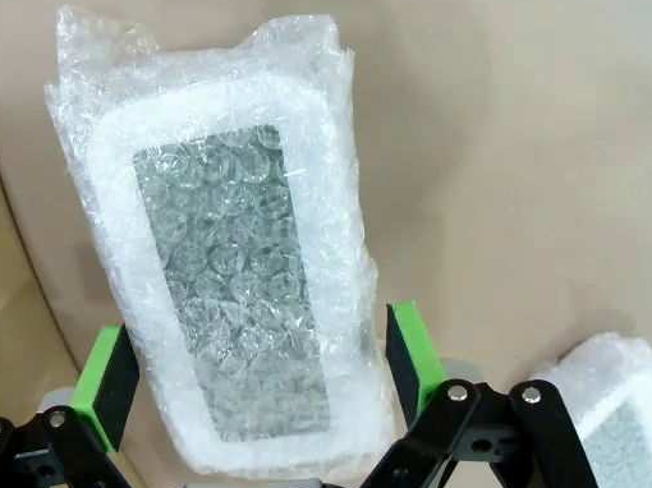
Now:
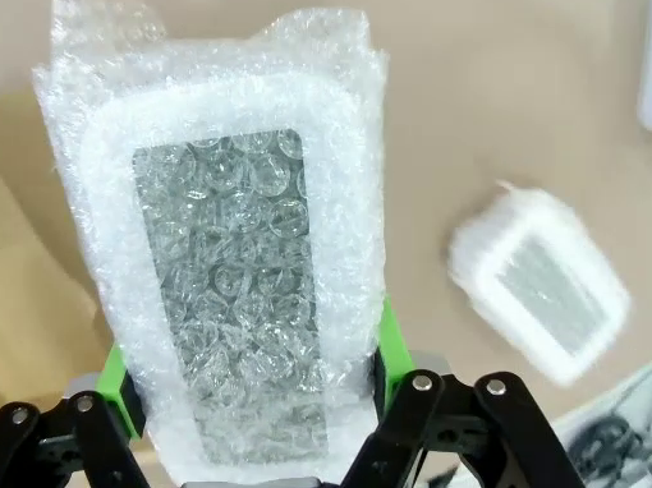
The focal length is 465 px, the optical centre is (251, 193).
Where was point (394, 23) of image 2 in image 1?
[524, 93]
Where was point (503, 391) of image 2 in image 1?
on the gripper
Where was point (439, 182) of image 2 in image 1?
[525, 316]
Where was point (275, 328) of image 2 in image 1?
moved
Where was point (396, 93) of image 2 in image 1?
[506, 195]
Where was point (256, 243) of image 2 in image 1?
moved
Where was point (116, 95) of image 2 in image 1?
moved
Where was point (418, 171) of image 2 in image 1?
[505, 302]
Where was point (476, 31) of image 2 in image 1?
[615, 123]
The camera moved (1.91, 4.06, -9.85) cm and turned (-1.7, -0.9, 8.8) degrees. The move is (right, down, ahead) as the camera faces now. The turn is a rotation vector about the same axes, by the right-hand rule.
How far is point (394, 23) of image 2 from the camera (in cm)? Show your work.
Match in image 1: (524, 93)
Lens distortion: too large to triangulate
Depth by eye ≈ 25.9 cm
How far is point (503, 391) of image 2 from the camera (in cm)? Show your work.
Match in image 1: it moves with the camera, so can't triangulate
Depth by eye ≈ 8.9 cm
